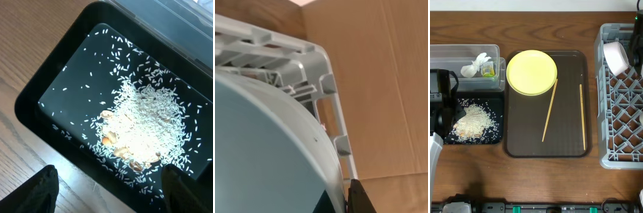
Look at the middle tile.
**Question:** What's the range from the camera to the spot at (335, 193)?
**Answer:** 7.6 centimetres

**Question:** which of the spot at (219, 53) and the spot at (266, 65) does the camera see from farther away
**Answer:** the spot at (266, 65)

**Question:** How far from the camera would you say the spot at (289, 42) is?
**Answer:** 27.7 centimetres

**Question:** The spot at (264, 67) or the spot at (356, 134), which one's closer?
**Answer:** the spot at (264, 67)

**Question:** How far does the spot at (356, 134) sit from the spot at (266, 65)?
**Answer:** 26.1 centimetres

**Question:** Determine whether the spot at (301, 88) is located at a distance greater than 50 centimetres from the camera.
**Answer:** nope

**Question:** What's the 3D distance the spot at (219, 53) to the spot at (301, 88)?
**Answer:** 14.3 centimetres

